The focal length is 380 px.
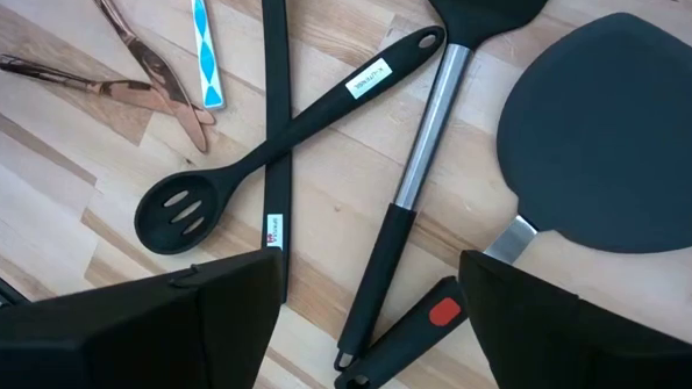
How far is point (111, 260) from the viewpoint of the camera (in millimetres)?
324

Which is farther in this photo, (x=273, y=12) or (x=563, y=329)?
(x=273, y=12)

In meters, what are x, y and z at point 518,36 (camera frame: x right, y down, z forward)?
(0.109, -0.100, 0.241)

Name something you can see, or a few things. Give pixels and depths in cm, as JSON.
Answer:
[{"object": "broad black turner", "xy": [605, 141], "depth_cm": 21.7}]

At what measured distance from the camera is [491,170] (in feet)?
0.812

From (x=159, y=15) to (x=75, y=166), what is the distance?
0.153 m

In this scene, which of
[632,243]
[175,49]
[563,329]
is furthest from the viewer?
[175,49]

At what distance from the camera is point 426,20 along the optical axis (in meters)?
0.254

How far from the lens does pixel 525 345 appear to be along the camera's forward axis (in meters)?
0.075

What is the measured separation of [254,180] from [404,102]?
12.5cm

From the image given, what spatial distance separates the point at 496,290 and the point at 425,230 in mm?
174

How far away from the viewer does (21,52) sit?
341mm

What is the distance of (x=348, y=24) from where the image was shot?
0.877 ft

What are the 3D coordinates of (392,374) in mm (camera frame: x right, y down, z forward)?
(31, 122, 252)

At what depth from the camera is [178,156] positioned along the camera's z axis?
0.304m

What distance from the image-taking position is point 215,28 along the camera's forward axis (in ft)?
0.960

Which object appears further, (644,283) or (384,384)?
(384,384)

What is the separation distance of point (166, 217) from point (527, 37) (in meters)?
0.285
